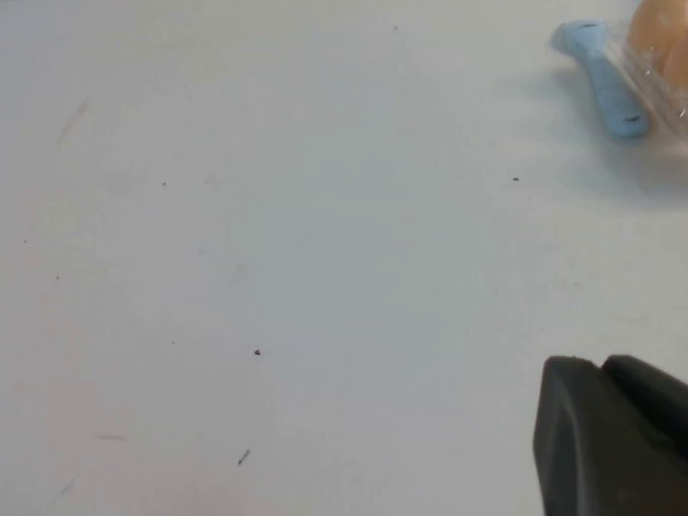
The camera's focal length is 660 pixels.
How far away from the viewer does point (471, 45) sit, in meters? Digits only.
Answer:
0.495
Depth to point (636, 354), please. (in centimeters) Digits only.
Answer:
26.7
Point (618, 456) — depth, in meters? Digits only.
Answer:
0.081
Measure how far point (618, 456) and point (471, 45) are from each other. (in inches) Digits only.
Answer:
18.0
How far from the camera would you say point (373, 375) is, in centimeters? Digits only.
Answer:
28.0
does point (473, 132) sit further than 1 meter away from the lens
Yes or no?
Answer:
no
